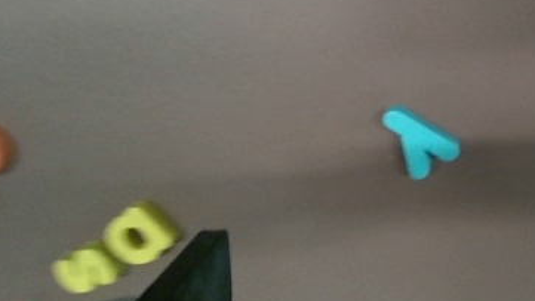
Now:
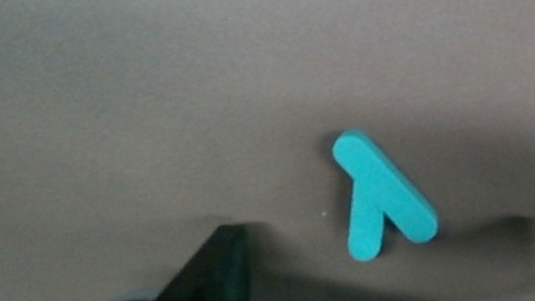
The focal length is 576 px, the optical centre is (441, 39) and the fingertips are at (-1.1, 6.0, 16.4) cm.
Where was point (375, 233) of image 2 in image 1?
[423, 163]
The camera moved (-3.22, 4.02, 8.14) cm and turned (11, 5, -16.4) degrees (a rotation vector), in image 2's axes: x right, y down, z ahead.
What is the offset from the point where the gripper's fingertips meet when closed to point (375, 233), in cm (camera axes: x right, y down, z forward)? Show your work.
Same point in image 1: (423, 163)
Lens distortion: small
With the camera's turn undone = (423, 163) rotated by (-11, -5, 16.4) degrees = (317, 267)
Parallax in x = 317 - 375 = -58 px
Pixels from centre = 317 - 441 = -124 px
Depth = (focal length × move right - pixels from centre × move ahead) / parallax = (576 × (-3.22) - (-124) × 8.14) / (-58) = (-1854.72 - (-1009.36)) / (-58) = -845.36 / (-58) = 14.6 cm
Right of the camera = (x - centre x) × depth / focal length = (375 - 441) × 14.6 / 576 = -1.7 cm
Down from the camera = (y - centre y) × depth / focal length = (233 - 39) × 14.6 / 576 = 4.9 cm
From the fingertips = (right, down, depth) - fingertips = (-1.7, 4.9, 14.6) - (-1.1, 6.0, 16.4) = (-0.6, -1.1, -1.8) cm
Would the fingertips close on that exact spot? maybe
